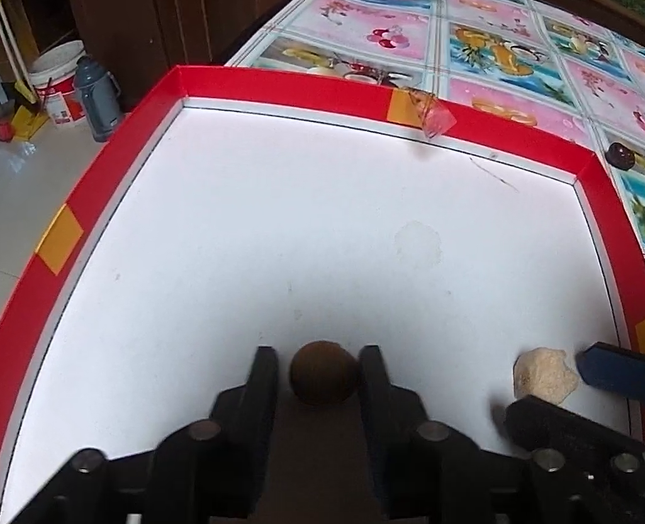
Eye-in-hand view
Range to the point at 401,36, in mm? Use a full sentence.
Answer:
The point at 401,36 lies at roughly 316 mm from the camera.
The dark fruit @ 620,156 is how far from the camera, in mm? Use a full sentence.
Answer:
The range from the camera to the dark fruit @ 620,156 is 217 mm.
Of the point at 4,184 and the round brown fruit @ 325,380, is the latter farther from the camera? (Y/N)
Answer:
N.
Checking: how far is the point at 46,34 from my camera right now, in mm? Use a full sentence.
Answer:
Looking through the camera, the point at 46,34 is about 1272 mm away.
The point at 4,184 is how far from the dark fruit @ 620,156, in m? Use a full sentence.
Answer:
Measured in 3D, the distance from the dark fruit @ 620,156 to the point at 4,184 is 1.879 m.
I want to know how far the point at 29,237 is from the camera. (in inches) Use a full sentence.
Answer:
Looking through the camera, the point at 29,237 is about 41.7 in away.
